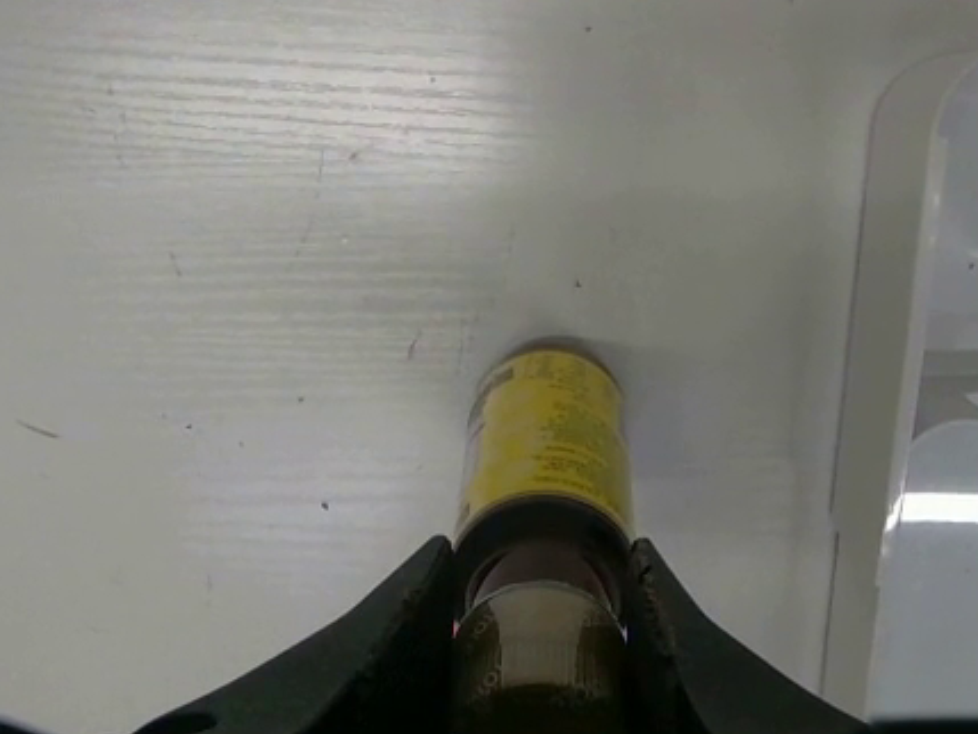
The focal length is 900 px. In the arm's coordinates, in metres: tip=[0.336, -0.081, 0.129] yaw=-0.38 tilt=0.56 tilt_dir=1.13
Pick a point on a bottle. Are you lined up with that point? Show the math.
Bottle: at (548, 475)
Going straight down, the gripper lands at: (539, 377)
Offset right in the image ≈ 0.002 m
Offset up in the image ≈ 0.008 m, after correcting for the viewing angle (in raw pixels, the point is below the landing spot)
Image right, in the arm's axes = (cos(yaw), sin(yaw)) = (cos(-0.38), sin(-0.38)) = (0.929, -0.371)
Image up, in the arm's axes = (-sin(yaw), cos(yaw)) = (0.371, 0.929)
Move = offset right × image right + offset up × image up = 0.002 × (0.929, -0.371) + 0.008 × (0.371, 0.929) = (0.005, 0.007) m
Goal = tip + move = (0.336, -0.081) + (0.005, 0.007) = (0.341, -0.074) m
Distance to move = √(0.005² + 0.007²) = 0.009 m
Lined up (within 0.02 m)? 0.009 < 0.02, so yes
